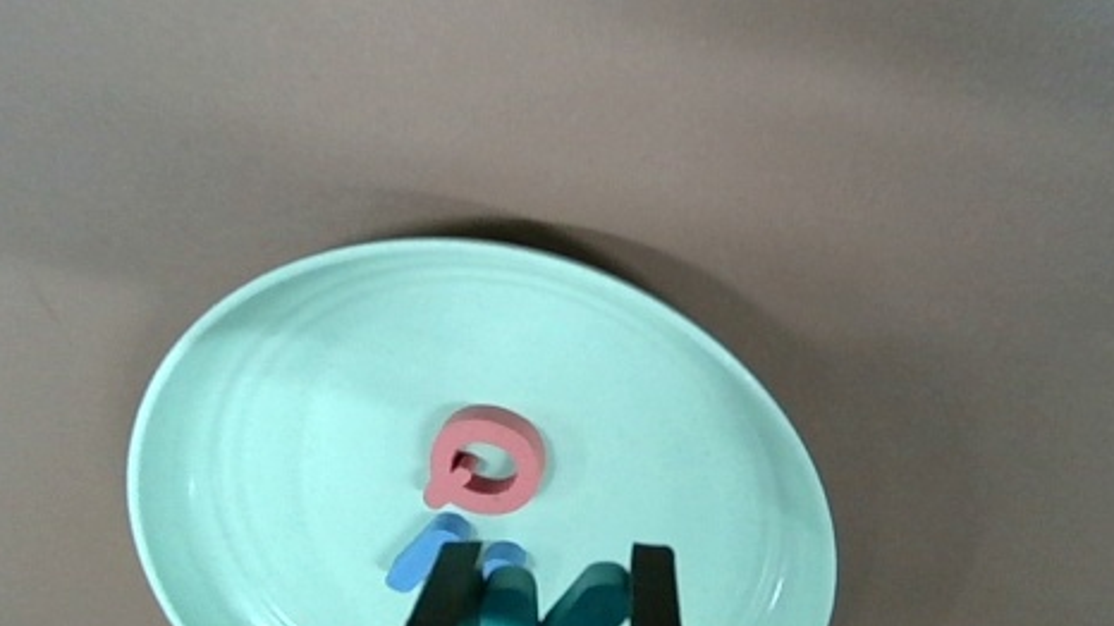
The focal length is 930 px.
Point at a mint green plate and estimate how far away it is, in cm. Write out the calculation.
Position in the image: (295, 414)
Edge pixels: (130, 467), (811, 467)
Span in the image = 811 - 130 = 681 px
True span ≈ 18.5 cm
Distance from the camera = focal length * true span / span in the image = 930 * 18.5 / 681 = 25.3 cm
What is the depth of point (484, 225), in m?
0.24
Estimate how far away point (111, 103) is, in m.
0.24
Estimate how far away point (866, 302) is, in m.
0.24
